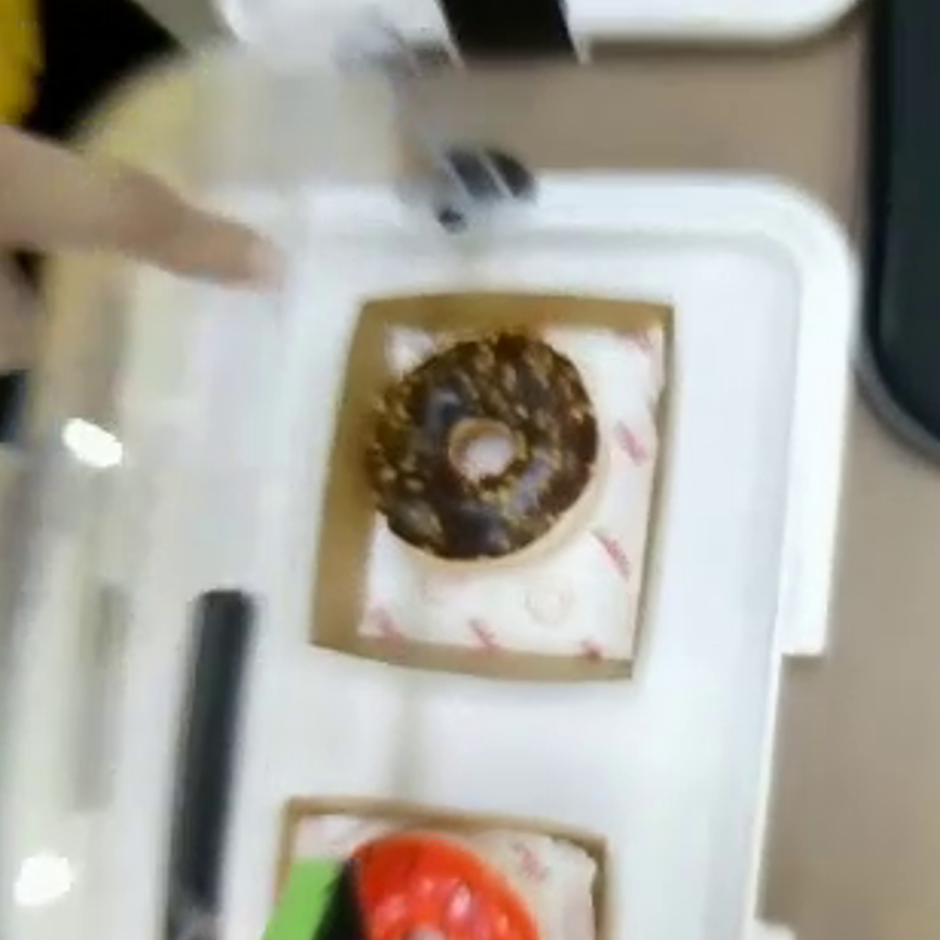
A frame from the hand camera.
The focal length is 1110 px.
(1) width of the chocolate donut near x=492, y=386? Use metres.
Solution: 0.088 m
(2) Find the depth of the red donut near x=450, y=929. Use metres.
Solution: 0.383 m
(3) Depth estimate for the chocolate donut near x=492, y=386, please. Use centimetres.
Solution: 41.6 cm
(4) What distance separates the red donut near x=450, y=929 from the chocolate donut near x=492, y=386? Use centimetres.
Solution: 20.3 cm
